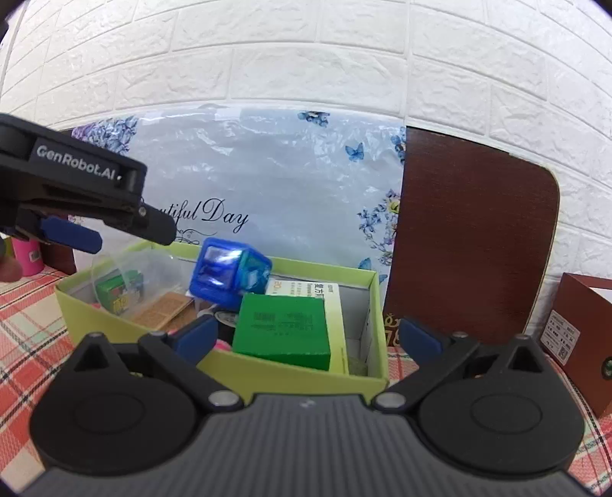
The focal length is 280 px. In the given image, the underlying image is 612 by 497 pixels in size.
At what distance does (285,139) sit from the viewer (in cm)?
27.4

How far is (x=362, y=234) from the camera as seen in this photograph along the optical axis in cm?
28.8

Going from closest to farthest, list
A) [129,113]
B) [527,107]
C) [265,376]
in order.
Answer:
[265,376] < [527,107] < [129,113]

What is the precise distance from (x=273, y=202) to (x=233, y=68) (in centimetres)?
17.4

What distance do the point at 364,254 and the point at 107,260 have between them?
277mm

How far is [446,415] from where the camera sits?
0.154 ft

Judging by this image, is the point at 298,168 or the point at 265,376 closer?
the point at 265,376

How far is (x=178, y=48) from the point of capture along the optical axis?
0.919 feet

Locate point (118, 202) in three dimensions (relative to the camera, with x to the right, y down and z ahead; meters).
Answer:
(-0.072, -0.017, 0.091)

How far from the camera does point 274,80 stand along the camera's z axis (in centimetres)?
28.0

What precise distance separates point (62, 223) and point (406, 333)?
0.764ft

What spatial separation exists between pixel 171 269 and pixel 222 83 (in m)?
0.237

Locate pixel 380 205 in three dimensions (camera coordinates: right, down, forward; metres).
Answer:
(0.075, -0.042, 0.279)

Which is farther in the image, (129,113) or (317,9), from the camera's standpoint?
(129,113)

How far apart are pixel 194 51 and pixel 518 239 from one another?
17.96 inches

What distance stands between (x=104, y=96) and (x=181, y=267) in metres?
0.305

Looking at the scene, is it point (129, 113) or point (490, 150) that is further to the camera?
point (129, 113)

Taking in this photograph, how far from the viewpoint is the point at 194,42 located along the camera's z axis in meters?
0.276

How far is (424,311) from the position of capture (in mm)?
301

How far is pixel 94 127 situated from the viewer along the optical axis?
1.001ft

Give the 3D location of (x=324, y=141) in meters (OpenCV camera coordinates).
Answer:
(0.019, -0.105, 0.269)

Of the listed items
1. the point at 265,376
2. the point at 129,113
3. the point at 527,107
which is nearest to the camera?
the point at 265,376

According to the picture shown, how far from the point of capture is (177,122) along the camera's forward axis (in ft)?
0.934
